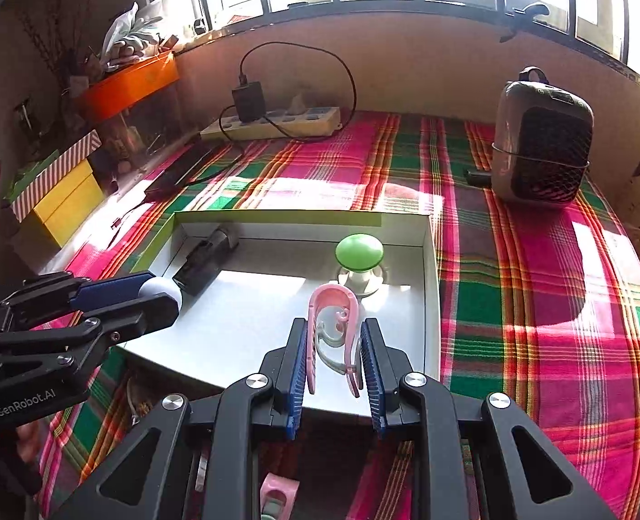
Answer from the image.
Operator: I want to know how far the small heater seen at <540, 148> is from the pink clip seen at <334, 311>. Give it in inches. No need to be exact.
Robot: 10 inches
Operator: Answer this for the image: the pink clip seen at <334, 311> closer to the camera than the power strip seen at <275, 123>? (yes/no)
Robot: yes
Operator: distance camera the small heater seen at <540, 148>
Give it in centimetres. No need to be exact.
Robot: 18 centimetres
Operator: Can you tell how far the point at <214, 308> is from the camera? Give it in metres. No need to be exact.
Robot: 0.21 metres
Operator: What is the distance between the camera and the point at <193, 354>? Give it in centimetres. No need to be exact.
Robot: 19 centimetres
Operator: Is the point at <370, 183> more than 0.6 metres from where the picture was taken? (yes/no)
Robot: no
